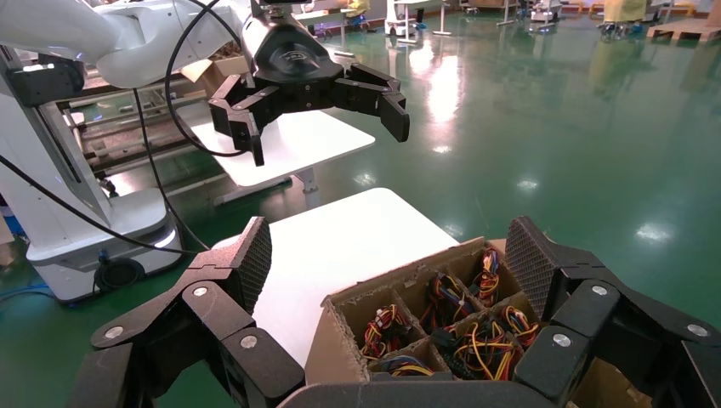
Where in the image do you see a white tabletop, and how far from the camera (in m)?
[332,246], 1.004 m

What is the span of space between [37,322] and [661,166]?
143.51 inches

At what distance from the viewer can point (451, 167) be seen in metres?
2.596

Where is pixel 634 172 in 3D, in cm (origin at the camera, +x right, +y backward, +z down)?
(175.0, -236.7, -23.2)

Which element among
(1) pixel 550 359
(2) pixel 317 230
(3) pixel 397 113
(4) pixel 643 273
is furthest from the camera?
(4) pixel 643 273

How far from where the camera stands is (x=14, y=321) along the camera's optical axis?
1.754 m

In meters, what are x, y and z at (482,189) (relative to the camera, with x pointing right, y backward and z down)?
(0.755, -2.344, -0.120)

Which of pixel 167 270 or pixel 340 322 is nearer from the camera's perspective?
pixel 340 322

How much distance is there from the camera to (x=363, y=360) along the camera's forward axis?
40.4cm

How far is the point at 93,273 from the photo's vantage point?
1.767 m

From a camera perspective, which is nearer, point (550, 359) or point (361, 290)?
point (550, 359)

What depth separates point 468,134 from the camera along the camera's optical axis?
9.841 feet

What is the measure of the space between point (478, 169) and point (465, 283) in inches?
83.67

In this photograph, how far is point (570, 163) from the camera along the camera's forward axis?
252.2cm

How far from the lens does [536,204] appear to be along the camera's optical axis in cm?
216.8

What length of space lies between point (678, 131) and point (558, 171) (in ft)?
3.900

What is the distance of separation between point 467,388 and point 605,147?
3155 mm

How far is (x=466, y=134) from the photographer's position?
3.001 metres
